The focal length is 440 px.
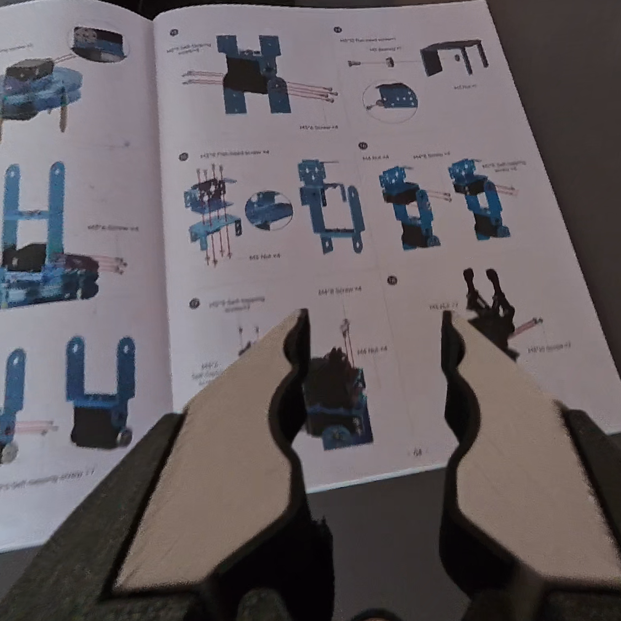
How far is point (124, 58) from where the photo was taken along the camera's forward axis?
286 mm

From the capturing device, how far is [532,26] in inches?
11.43

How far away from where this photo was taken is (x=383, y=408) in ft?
0.649

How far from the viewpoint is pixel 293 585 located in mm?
170

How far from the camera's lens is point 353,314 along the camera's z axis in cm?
21.8

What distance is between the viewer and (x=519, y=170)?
24.6cm

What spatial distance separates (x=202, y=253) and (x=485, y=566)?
0.659ft

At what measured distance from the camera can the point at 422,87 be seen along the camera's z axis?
0.903 feet

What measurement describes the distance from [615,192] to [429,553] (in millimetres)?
219

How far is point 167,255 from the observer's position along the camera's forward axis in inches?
9.34

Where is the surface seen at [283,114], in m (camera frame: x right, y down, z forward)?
(-0.010, -0.107, 0.269)

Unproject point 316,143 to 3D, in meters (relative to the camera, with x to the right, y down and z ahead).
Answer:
(0.007, -0.090, 0.261)

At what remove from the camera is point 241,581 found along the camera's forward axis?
63mm

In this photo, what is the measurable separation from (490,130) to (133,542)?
0.888ft

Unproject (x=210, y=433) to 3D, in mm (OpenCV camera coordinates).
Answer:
(-18, 25, 89)
